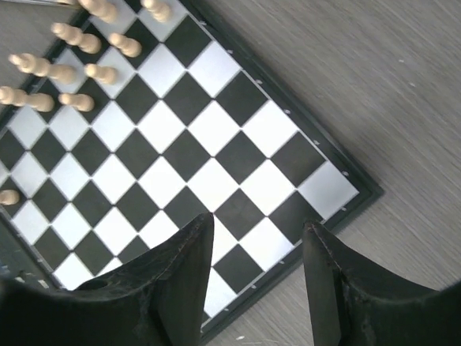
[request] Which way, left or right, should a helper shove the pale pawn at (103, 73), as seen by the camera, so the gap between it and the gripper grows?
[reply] left
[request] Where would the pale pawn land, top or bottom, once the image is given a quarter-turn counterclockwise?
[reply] bottom
